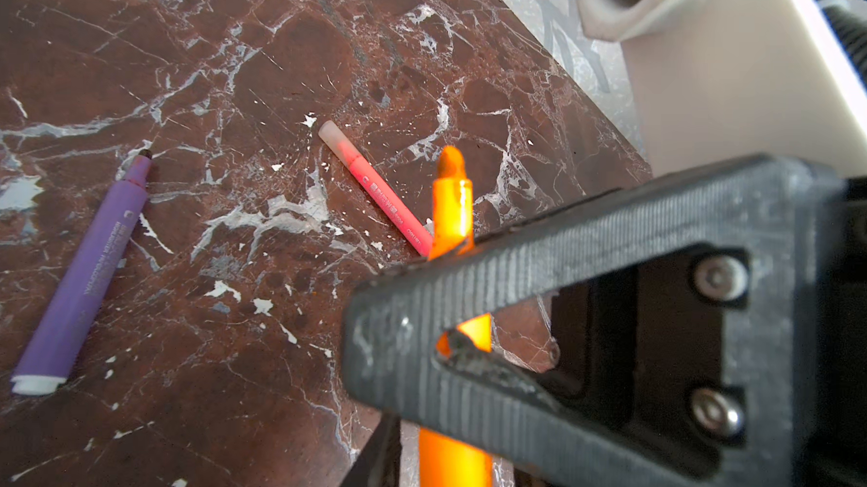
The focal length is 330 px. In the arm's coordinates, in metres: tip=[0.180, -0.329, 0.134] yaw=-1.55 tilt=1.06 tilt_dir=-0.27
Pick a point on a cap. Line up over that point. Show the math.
Cap: at (333, 137)
Spot straight below the gripper: (359, 441)
Error right in the image ~ -0.049 m
Error up in the image ~ 0.190 m
Image right, in the arm's axes = (cos(yaw), sin(yaw)) = (cos(-1.55), sin(-1.55)) = (0.021, -1.000)
Image up, in the arm's axes = (-sin(yaw), cos(yaw)) = (1.000, 0.021)
Move = error right * image right + error up * image up = -0.049 * (0.021, -1.000) + 0.190 * (1.000, 0.021) = (0.189, 0.053) m
New position = tip + move = (0.180, -0.329) + (0.189, 0.053) = (0.369, -0.276) m
Distance to move = sqrt(0.189**2 + 0.053**2) = 0.196 m
Lined up before the move (within 0.02 m)? 0.196 >= 0.02, so no
